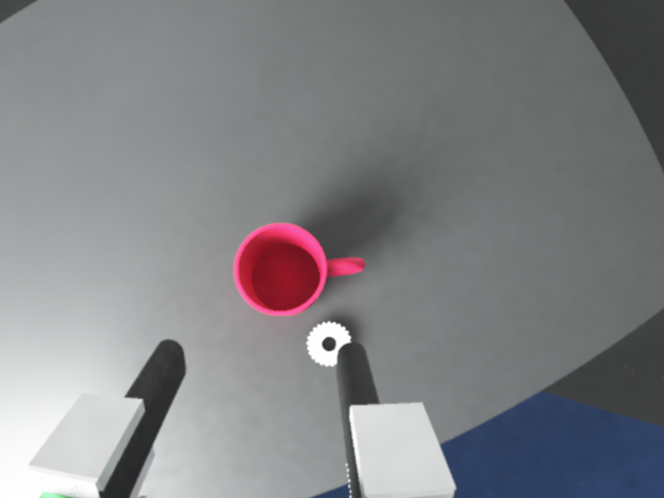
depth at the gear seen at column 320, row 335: 16.3 in
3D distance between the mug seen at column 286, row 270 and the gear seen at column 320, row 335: 2.9 in
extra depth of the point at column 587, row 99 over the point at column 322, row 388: 2.7 in
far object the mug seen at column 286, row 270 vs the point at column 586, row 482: The point at column 586, row 482
